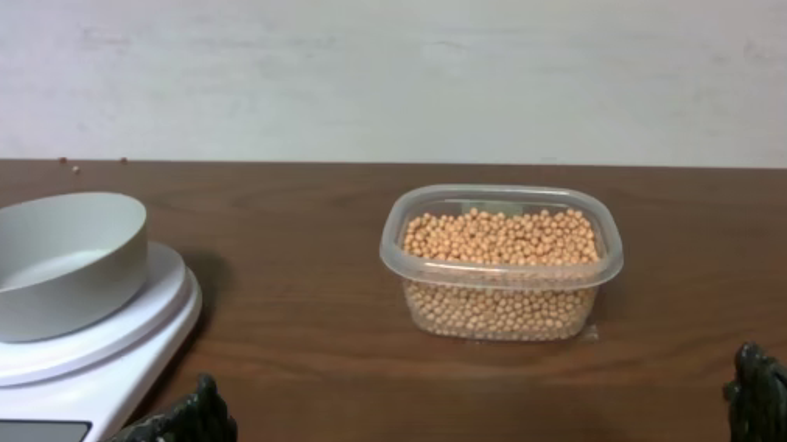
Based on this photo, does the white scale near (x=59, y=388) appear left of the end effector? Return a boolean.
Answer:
True
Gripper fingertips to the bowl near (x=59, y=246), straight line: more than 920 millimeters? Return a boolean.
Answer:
False
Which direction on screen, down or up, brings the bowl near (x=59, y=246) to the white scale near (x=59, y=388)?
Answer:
down
